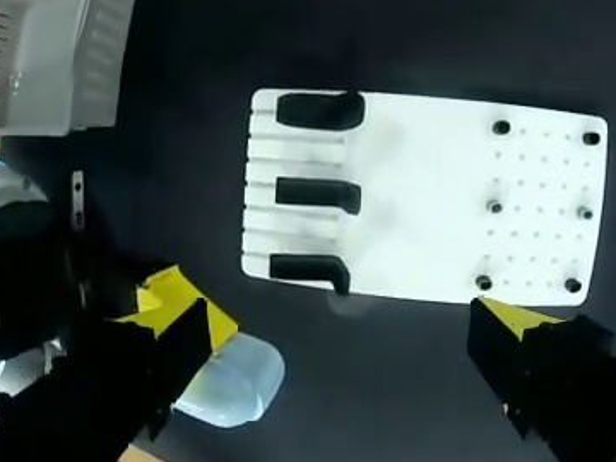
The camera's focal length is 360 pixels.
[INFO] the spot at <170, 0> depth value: 29.8cm
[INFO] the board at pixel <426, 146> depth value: 25.2cm
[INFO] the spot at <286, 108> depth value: 25.0cm
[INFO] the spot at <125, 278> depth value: 14.3cm
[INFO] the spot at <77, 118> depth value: 27.8cm
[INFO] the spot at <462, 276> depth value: 26.1cm
